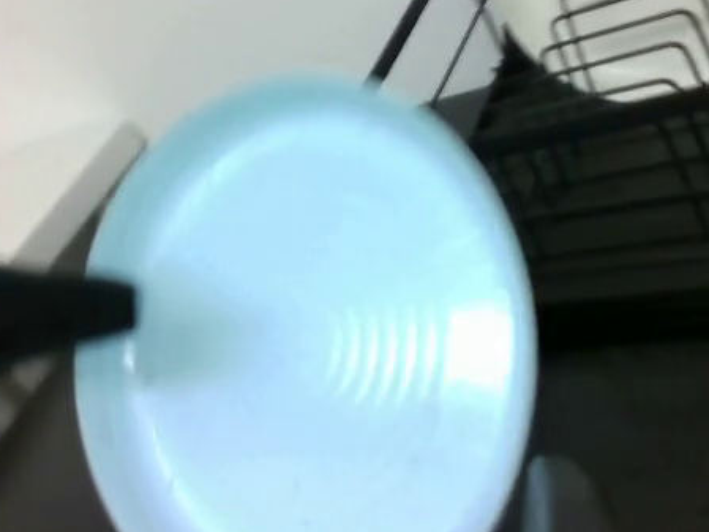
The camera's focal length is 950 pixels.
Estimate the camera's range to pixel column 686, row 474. 429 mm
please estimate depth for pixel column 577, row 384 494 mm
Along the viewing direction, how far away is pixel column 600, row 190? 587 mm
